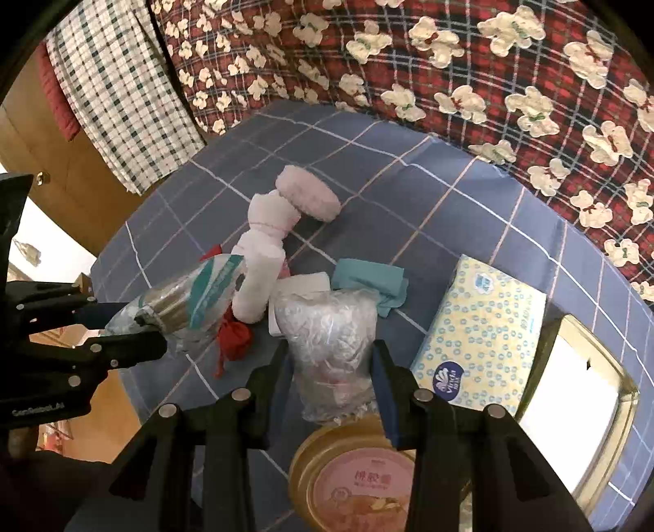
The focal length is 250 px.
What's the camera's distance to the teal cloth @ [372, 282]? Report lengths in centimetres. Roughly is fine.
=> 23 cm
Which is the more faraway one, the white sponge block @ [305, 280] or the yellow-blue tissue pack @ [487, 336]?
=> the white sponge block
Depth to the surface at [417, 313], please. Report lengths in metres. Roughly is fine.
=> 0.23 m
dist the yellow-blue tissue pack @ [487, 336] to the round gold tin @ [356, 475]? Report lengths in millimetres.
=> 134 mm
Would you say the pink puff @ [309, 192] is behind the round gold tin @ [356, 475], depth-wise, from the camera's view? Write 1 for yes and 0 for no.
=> 1
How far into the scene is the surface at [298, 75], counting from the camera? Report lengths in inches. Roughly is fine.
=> 15 in
